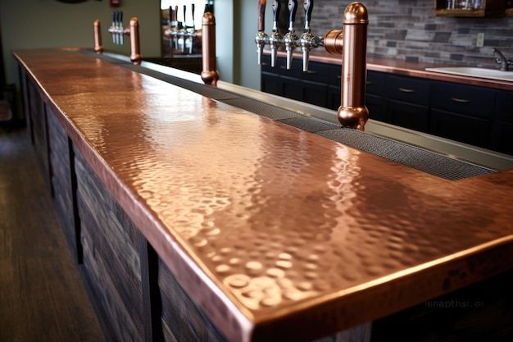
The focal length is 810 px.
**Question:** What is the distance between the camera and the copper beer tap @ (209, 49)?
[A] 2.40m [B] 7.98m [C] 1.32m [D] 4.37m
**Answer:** D

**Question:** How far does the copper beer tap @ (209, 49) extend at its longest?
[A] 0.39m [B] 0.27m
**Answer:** A

